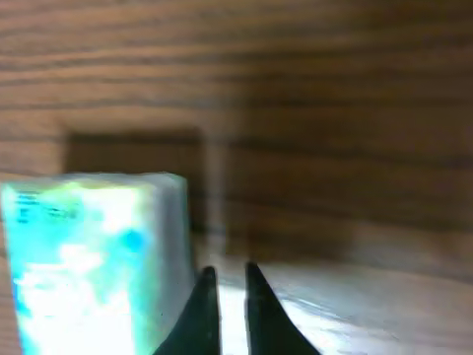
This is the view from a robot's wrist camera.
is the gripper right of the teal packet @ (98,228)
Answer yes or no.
yes
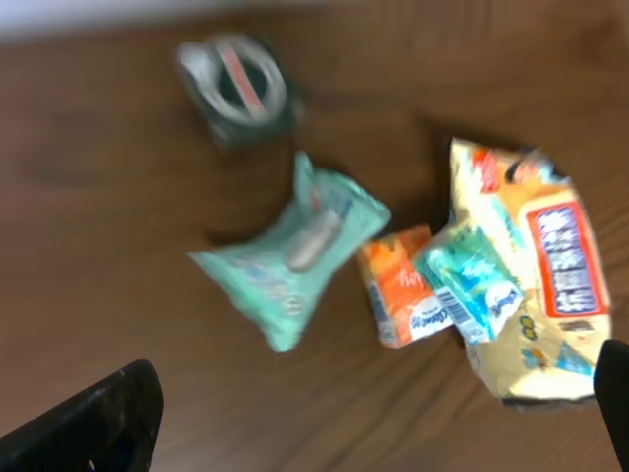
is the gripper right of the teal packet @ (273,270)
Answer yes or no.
yes
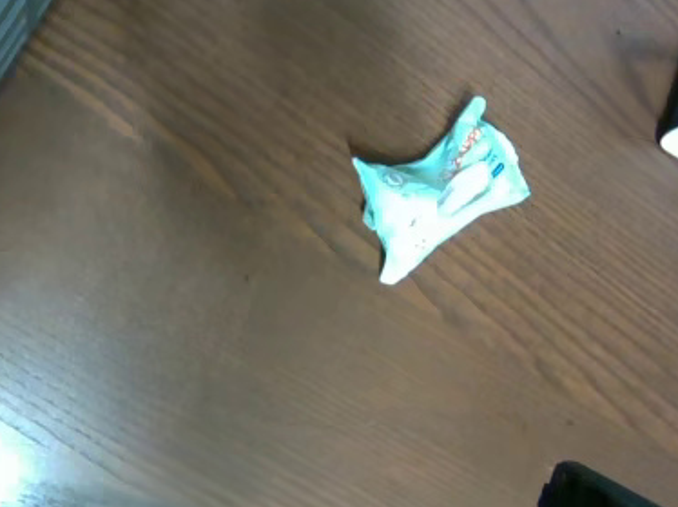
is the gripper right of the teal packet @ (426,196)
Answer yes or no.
no
